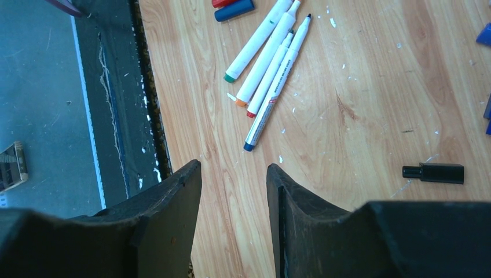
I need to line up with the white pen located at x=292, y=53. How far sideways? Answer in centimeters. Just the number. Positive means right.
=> 4.8
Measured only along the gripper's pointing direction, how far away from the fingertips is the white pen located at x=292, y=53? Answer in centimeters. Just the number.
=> 11.2
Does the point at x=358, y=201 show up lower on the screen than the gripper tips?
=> yes
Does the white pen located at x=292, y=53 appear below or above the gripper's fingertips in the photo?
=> above
